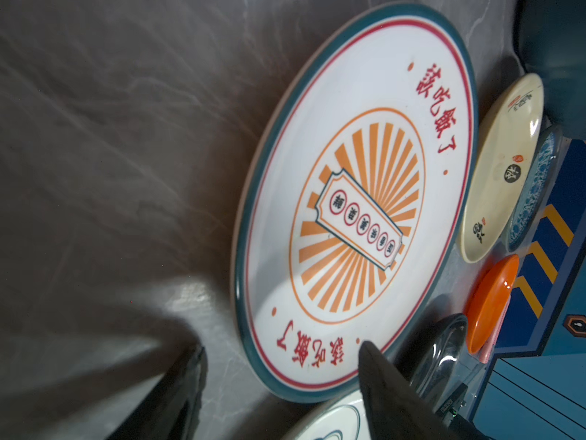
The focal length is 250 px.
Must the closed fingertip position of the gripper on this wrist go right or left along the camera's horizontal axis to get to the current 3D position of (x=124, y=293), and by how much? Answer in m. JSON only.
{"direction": "left", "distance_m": 0.048}

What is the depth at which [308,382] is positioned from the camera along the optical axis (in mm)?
127

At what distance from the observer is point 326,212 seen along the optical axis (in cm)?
11.8

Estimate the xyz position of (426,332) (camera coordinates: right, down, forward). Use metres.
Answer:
(0.139, 0.109, 0.265)

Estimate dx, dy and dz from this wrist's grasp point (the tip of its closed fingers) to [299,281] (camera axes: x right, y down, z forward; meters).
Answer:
(0.008, -0.022, 0.024)

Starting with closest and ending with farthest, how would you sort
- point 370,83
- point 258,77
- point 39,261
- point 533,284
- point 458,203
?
point 39,261 < point 258,77 < point 370,83 < point 458,203 < point 533,284

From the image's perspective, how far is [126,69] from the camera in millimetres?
61

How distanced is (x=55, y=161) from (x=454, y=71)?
0.565 ft

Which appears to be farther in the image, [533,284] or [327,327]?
[533,284]

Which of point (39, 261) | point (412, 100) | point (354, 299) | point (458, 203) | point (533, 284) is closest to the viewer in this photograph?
point (39, 261)

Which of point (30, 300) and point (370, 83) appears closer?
point (30, 300)

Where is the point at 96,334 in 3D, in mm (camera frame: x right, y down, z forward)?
(-61, 33, 74)

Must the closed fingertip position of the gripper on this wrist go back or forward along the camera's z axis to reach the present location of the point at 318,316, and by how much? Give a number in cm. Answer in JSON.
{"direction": "forward", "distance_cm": 4.0}

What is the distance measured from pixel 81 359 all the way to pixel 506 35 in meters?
0.311

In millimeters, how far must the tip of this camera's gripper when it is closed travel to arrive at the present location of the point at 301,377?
38

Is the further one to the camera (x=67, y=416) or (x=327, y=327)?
(x=327, y=327)

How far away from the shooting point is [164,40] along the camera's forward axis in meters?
0.064

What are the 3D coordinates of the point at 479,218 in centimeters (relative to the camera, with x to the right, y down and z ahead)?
(19.6, -0.1, 26.9)

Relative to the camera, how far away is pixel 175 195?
0.253ft

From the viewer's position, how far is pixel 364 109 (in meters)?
0.111

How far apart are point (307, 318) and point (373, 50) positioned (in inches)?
4.56

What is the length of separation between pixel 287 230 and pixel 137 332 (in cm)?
6.3

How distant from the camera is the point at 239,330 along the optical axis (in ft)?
0.290

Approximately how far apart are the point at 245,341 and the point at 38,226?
68 mm

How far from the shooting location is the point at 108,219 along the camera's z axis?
68 millimetres

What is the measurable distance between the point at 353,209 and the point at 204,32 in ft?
0.311

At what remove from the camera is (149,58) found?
0.063 m
